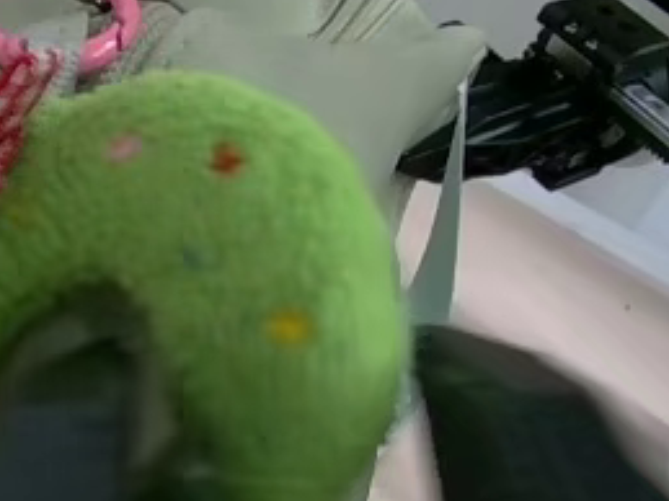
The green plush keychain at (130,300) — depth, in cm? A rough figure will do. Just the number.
9
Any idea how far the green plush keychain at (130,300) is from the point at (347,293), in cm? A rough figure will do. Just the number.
2
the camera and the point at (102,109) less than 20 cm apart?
Yes.
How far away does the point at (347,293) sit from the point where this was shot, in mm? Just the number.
93
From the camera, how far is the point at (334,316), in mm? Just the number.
92
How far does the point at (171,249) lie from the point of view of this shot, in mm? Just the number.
95
